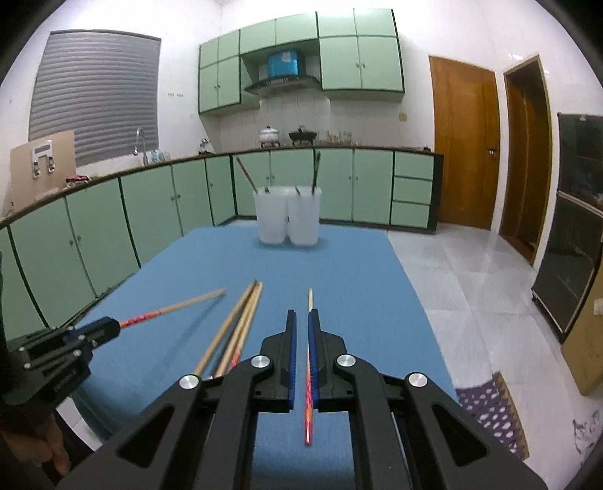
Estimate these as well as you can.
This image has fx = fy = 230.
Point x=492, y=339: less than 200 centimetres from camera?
Yes.
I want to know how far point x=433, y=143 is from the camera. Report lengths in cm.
205.4 centimetres.
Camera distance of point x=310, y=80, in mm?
1808 millimetres.
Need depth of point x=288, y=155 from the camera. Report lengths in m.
2.122 metres.
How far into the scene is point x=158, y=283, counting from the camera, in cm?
40.1 centimetres.
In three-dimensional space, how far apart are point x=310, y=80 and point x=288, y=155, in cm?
84.8 centimetres.
